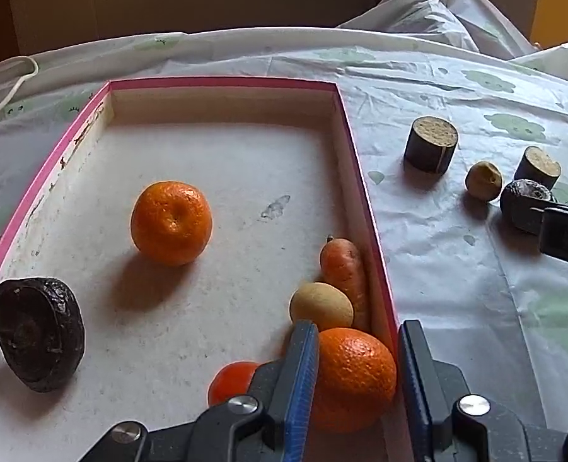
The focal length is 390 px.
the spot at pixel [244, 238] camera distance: 20.7 centimeters
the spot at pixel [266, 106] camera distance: 28.7 centimeters
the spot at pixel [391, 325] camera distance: 14.3 centimeters
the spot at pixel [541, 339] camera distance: 16.4 centimeters
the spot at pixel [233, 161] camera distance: 25.3 centimeters
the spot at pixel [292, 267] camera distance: 19.5 centimeters
